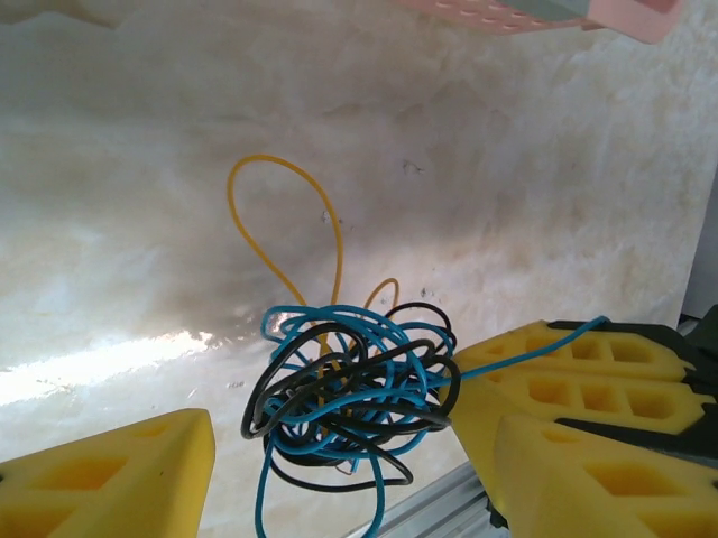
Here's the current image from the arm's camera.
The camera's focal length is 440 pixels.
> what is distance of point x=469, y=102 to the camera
233 millimeters.
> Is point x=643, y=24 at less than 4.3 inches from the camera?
No.
